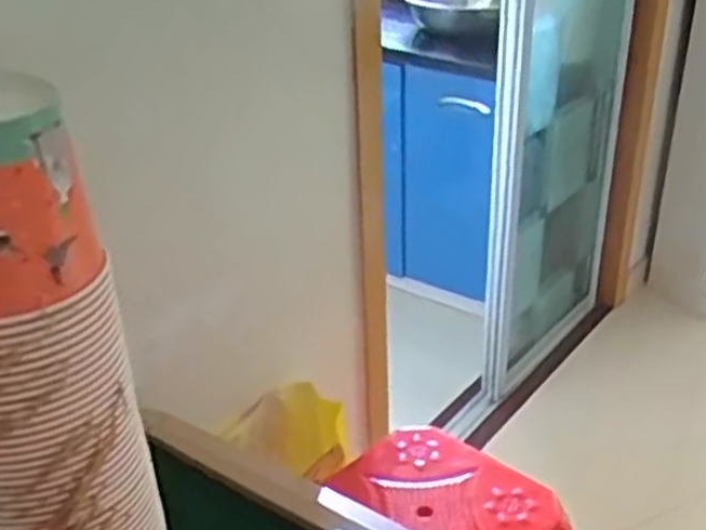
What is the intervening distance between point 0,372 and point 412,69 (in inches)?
72.26

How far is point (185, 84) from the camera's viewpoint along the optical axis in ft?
4.523

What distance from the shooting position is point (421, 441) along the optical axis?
1.213 meters

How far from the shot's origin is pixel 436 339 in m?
2.412

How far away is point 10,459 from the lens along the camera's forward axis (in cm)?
68.5

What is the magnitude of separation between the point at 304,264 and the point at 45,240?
82.5 centimetres

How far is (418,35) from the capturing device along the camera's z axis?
109.21 inches

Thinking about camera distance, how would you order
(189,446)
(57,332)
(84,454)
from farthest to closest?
(189,446), (84,454), (57,332)

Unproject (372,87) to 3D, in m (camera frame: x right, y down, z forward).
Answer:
(0.035, -0.283, 1.408)

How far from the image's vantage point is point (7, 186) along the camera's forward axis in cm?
62.0

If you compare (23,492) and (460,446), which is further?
(460,446)

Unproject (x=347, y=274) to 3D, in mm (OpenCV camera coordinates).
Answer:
(-6, 17, 1478)

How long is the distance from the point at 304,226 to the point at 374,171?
0.148m

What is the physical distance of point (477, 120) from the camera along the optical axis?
2323mm

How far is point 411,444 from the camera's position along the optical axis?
1214 millimetres

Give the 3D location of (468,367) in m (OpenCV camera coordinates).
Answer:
(0.321, 0.282, 2.344)

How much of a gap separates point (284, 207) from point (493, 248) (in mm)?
934

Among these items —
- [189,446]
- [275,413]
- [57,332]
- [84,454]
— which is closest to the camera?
[57,332]

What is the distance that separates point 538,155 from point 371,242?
0.821 m

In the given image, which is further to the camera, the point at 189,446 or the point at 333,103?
the point at 333,103

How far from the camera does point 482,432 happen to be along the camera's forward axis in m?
2.272

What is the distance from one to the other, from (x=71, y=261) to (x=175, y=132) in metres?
0.753
